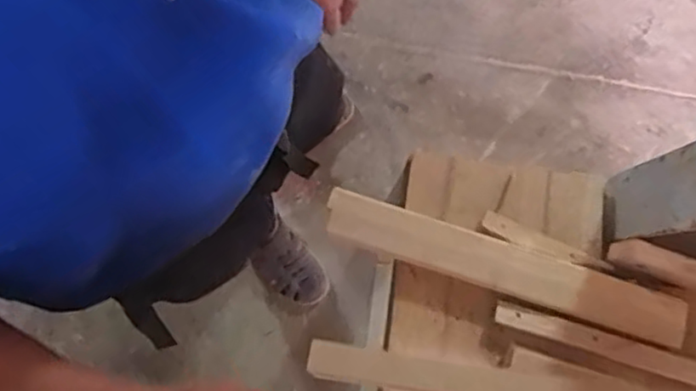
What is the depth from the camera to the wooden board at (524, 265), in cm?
66.8
